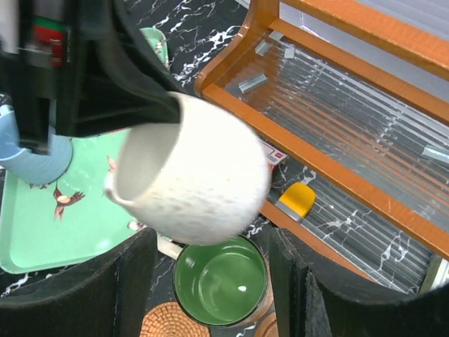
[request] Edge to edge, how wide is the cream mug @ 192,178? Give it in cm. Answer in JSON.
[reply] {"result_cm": 10.6}
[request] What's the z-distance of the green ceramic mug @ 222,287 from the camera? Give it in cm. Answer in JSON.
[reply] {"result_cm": 43.3}
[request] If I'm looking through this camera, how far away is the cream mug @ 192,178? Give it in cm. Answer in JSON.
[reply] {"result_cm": 17.6}
